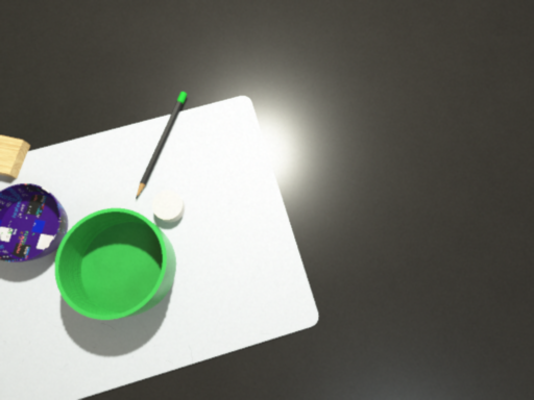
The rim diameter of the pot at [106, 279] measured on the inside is 10 cm.
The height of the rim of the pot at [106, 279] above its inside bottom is 5 cm.
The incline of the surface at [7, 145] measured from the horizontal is 0 degrees.
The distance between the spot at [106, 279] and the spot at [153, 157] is 15 cm.
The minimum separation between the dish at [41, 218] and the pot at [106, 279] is 2 cm.
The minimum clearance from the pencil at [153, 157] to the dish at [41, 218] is 8 cm.
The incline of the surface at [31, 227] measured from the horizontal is 0 degrees.
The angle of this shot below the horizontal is 75 degrees.
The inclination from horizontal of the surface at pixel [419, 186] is 0 degrees.
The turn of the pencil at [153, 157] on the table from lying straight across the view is 70 degrees.
